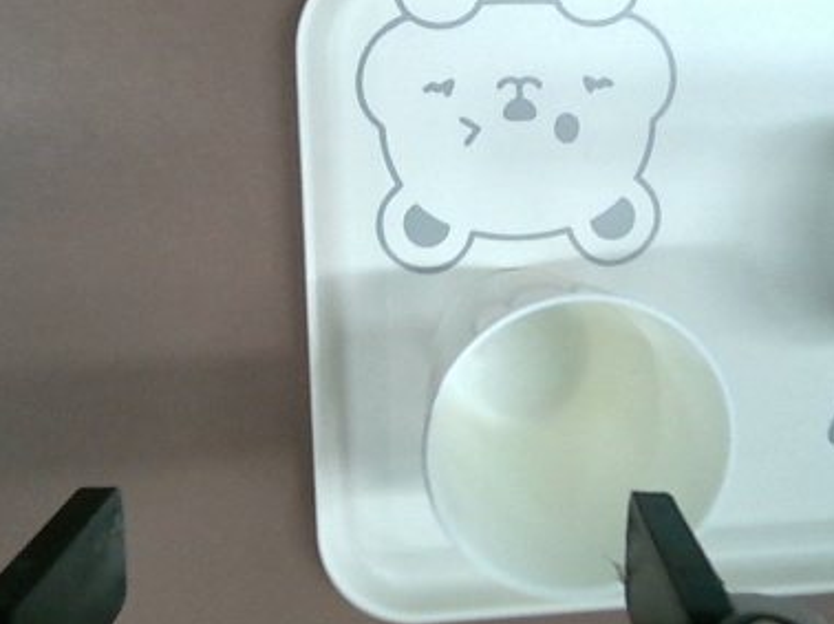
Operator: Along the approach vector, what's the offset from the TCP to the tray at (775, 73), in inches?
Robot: 5.0
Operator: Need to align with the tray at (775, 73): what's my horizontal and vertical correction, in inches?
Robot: right: 4.9 and up: 3.9
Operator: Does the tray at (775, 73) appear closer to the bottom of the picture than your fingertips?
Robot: no
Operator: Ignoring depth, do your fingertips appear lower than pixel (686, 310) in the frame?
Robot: yes
